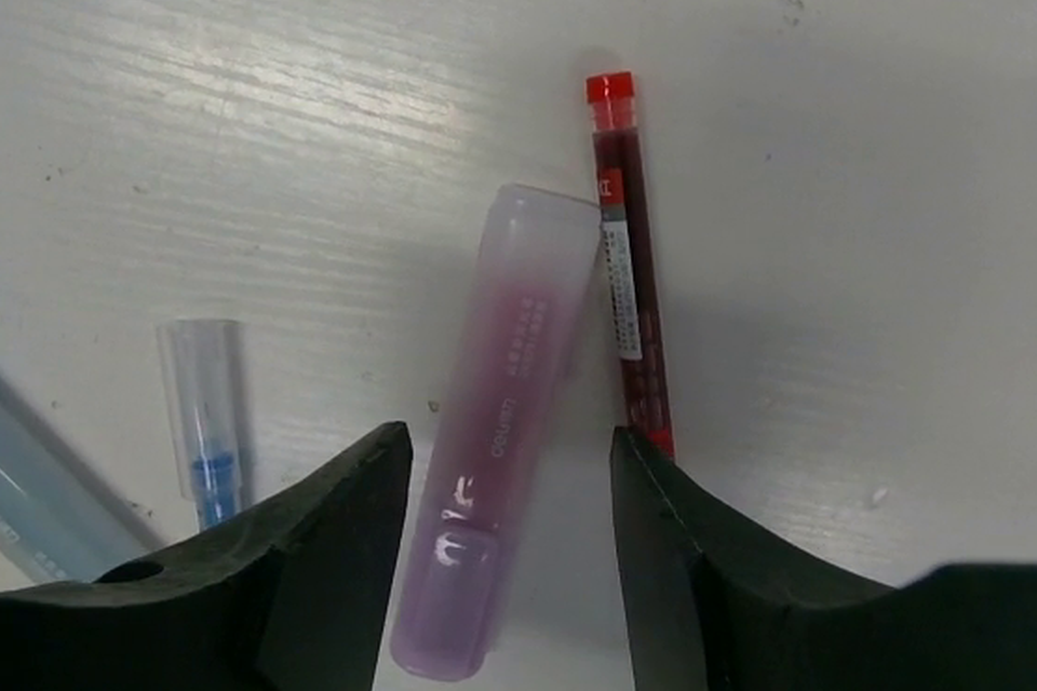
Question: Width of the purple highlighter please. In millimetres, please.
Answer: 23 millimeters

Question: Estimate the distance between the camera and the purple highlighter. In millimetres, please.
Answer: 156 millimeters

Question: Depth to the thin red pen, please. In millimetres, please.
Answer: 156 millimeters

